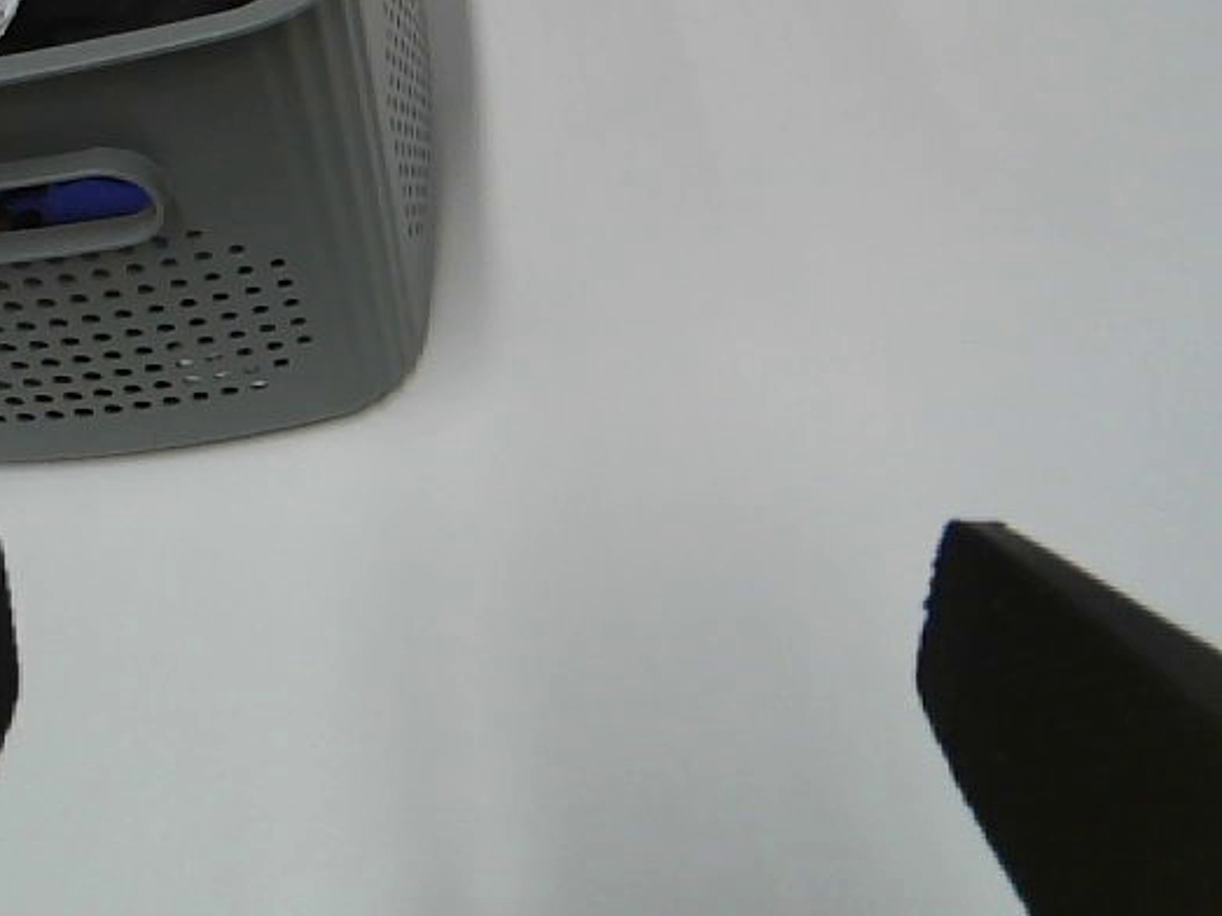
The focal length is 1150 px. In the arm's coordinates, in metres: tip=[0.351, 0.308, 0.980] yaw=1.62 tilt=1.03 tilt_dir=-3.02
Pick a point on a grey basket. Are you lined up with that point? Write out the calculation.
Grey basket: at (197, 311)
Where the gripper would land, going straight down: below the picture
Gap right in the picture ≈ -0.104 m
Gap up in the picture ≈ 0.177 m
Picture right, in the arm's axes = (cos(yaw), sin(yaw)) = (cos(1.62), sin(1.62)) = (-0.049, 0.999)
Picture up, in the arm's axes = (-sin(yaw), cos(yaw)) = (-0.999, -0.049)
Move = gap right × picture right + gap up × picture up = -0.104 × (-0.049, 0.999) + 0.177 × (-0.999, -0.049) = (-0.172, -0.113) m
Goal = tip + move = (0.351, 0.308) + (-0.172, -0.113) = (0.179, 0.195) m
Distance to move = √((-0.172)² + (-0.113)²) = 0.206 m
Lined up (within 0.02 m)? 0.206 ≥ 0.02, so no
